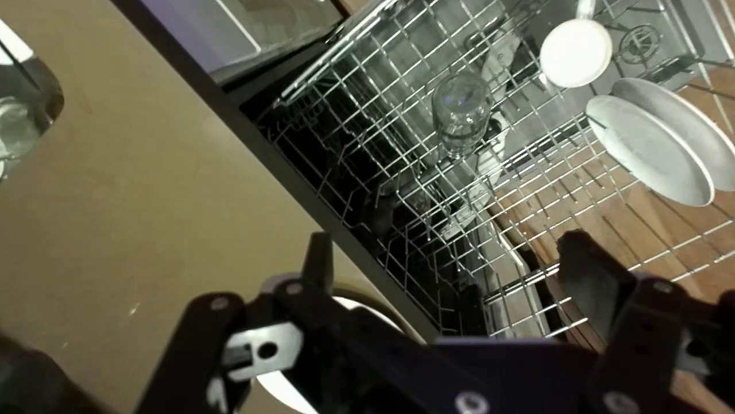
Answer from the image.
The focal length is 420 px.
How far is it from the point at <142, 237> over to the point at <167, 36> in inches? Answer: 8.3 inches
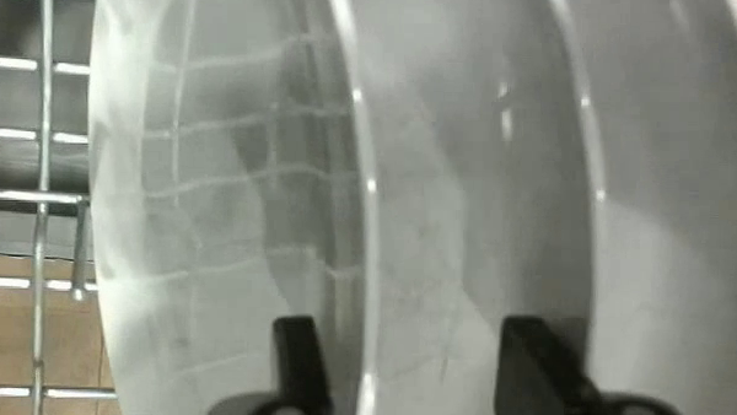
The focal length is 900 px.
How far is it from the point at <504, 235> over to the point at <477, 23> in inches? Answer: 1.5 inches
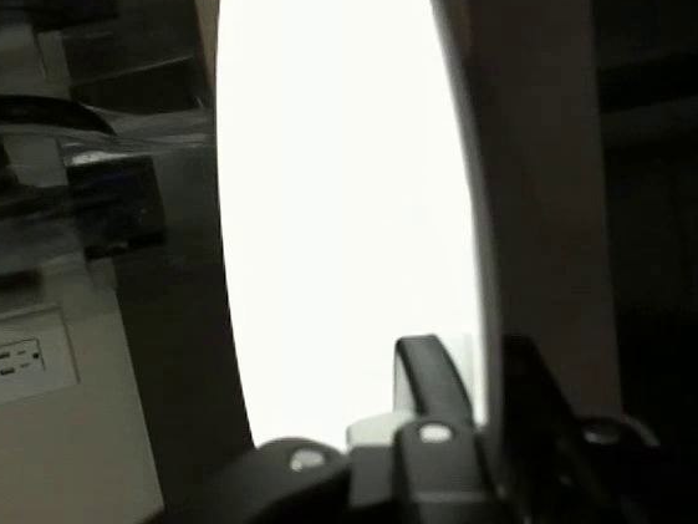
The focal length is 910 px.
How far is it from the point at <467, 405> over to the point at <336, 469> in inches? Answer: 1.3 inches
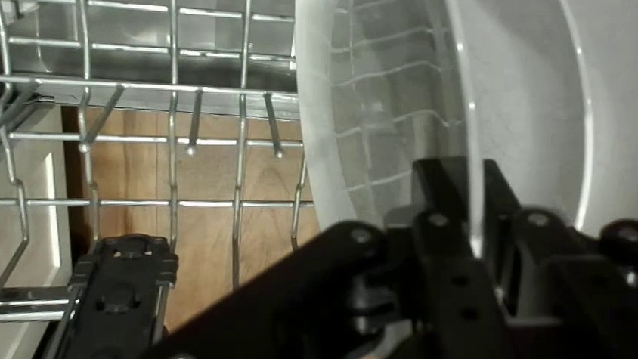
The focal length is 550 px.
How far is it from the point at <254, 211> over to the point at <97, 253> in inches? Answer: 30.2 inches
